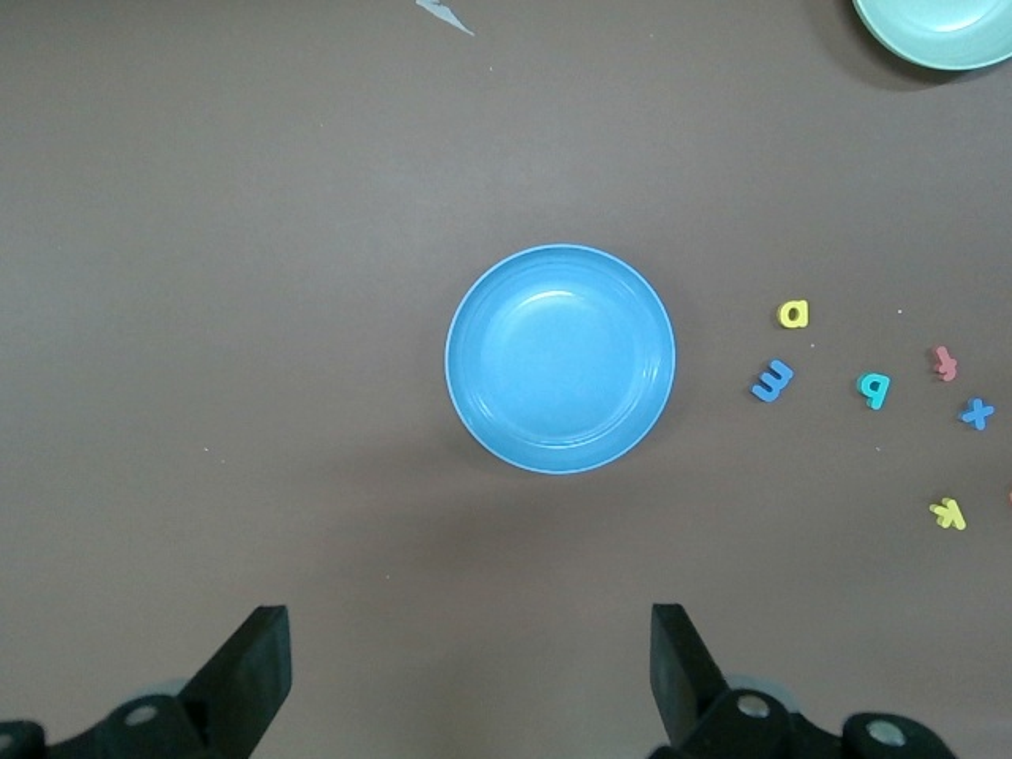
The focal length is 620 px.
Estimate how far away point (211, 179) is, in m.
0.51
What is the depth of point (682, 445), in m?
0.56
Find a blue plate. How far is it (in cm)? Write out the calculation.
Position in the image: (560, 343)
Endpoints: (560, 244), (560, 473)
Apparent span = 473 - 244 = 229 px
True span: about 19.7 cm
Depth = focal length * true span / apparent span = 620 * 19.7 / 229 = 53.3 cm
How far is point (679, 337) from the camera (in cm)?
54.8
